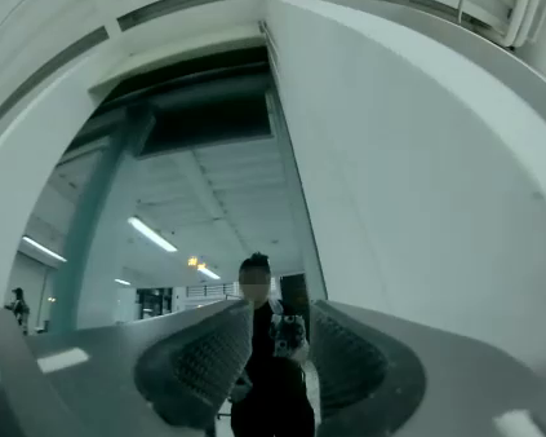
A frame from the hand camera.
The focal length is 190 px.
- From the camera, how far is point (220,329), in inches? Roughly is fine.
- 3 in.
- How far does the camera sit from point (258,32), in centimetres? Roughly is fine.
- 80 cm.
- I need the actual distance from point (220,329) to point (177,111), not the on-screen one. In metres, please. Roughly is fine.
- 1.35 m.
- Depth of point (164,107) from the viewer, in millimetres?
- 1047 mm.
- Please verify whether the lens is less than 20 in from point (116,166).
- No.
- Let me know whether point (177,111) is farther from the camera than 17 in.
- Yes.
